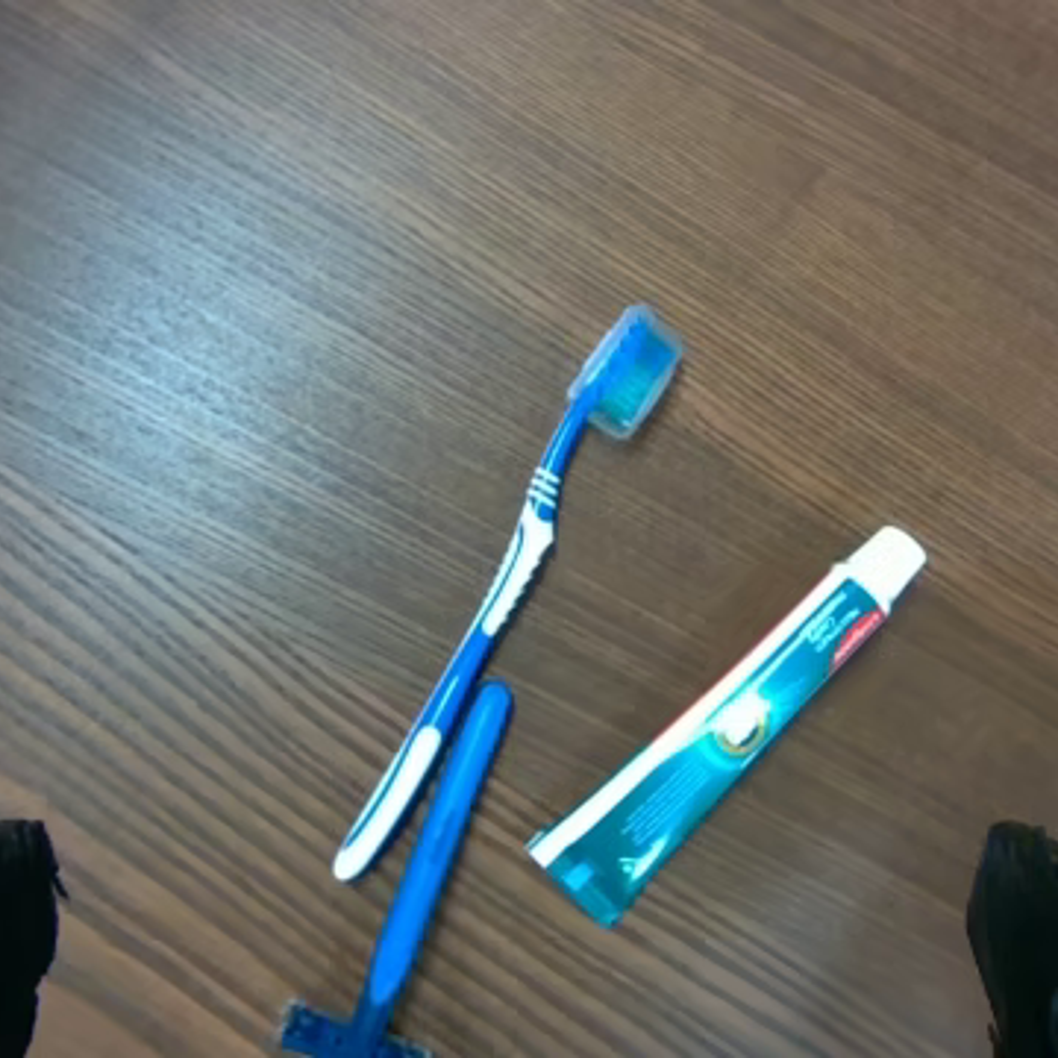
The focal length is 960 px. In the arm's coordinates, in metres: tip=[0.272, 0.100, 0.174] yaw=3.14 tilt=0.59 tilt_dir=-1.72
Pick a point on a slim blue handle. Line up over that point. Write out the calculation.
Slim blue handle: at (468, 765)
Going straight down, the gripper lands at: (450, 728)
Error right in the picture ≈ 0.005 m
Error up in the picture ≈ -0.010 m
Picture right, in the arm's axes = (cos(yaw), sin(yaw)) = (cos(3.14), sin(3.14)) = (-1.000, 0.002)
Picture up, in the arm's axes = (-sin(yaw), cos(yaw)) = (-0.002, -1.000)
Move = error right * picture right + error up * picture up = 0.005 * (-1.000, 0.002) + (-0.010) * (-0.002, -1.000) = (-0.005, 0.010) m
Goal = tip + move = (0.272, 0.100) + (-0.005, 0.010) = (0.267, 0.110) m
Distance to move = sqrt((-0.005)^2 + 0.010^2) = 0.011 m
Lined up already (within 0.02 m)? 0.011 < 0.02, so yes
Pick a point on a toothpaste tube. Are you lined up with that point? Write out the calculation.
Toothpaste tube: at (612, 841)
Going straight down, the gripper lands at: (450, 728)
Error right in the picture ≈ 0.047 m
Error up in the picture ≈ -0.032 m
Picture right, in the arm's axes = (cos(yaw), sin(yaw)) = (cos(3.14), sin(3.14)) = (-1.000, 0.002)
Picture up, in the arm's axes = (-sin(yaw), cos(yaw)) = (-0.002, -1.000)
Move = error right * picture right + error up * picture up = 0.047 * (-1.000, 0.002) + (-0.032) * (-0.002, -1.000) = (-0.047, 0.032) m
Goal = tip + move = (0.272, 0.100) + (-0.047, 0.032) = (0.225, 0.132) m
Distance to move = sqrt((-0.047)^2 + 0.032^2) = 0.057 m
Lined up (within 0.02 m)? 0.057 >= 0.02, so no
